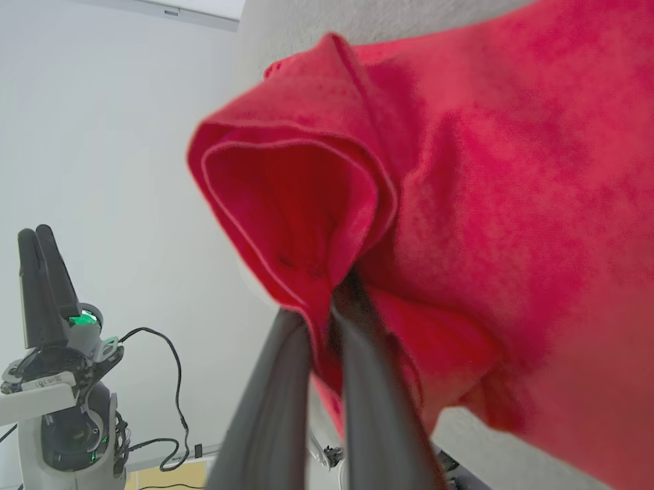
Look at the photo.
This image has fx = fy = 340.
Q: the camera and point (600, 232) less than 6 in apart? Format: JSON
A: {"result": true}
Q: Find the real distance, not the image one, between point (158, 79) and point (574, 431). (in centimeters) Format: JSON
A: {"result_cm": 101.3}
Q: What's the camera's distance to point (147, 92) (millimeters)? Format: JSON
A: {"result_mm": 819}
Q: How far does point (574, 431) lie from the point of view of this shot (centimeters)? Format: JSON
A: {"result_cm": 10.9}
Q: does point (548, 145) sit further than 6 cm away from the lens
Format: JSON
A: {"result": true}
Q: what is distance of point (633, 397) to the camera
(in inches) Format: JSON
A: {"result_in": 3.7}
